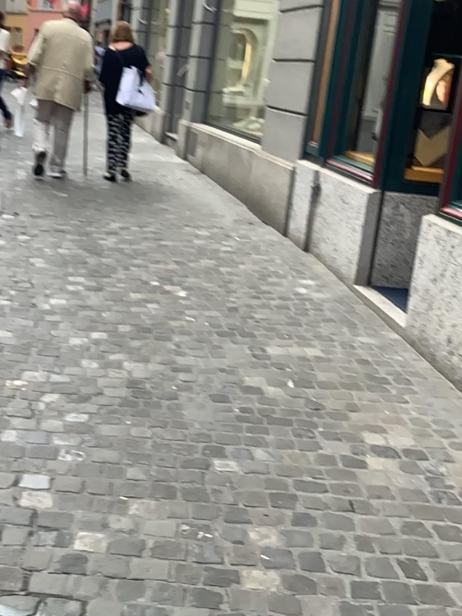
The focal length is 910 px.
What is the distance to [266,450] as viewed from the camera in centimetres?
327

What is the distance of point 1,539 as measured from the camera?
97.5 inches

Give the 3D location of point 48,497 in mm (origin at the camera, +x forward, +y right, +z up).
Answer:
(2743, -545, -562)

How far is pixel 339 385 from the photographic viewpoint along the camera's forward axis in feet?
13.1

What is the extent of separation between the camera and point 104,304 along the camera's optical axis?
471 centimetres

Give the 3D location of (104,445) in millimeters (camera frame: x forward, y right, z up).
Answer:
(3146, -435, -469)

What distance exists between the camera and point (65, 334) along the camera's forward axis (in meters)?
4.20

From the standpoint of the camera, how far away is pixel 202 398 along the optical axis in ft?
12.1

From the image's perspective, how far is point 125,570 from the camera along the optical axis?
2434 millimetres

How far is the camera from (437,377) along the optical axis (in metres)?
4.26

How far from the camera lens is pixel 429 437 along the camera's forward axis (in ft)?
11.6
